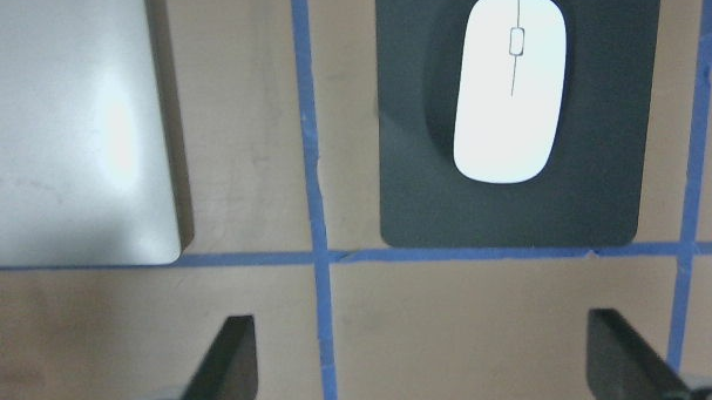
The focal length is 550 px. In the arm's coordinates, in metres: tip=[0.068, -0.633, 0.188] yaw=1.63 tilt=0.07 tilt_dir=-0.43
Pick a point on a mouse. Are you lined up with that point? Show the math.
Mouse: at (514, 40)
Going straight down, the gripper lands at: (406, 168)
Offset right in the image ~ 0.060 m
Offset up in the image ~ 0.079 m
Image right, in the arm's axes = (cos(yaw), sin(yaw)) = (cos(1.63), sin(1.63)) = (-0.059, 0.998)
Image up, in the arm's axes = (-sin(yaw), cos(yaw)) = (-0.998, -0.059)
Move = offset right * image right + offset up * image up = 0.060 * (-0.059, 0.998) + 0.079 * (-0.998, -0.059) = (-0.082, 0.055) m
Target = tip + move = (0.068, -0.633) + (-0.082, 0.055) = (-0.014, -0.578) m
Distance to move = sqrt((-0.082)**2 + 0.055**2) = 0.099 m
Lined up (within 0.02 m)? 0.099 >= 0.02, so no
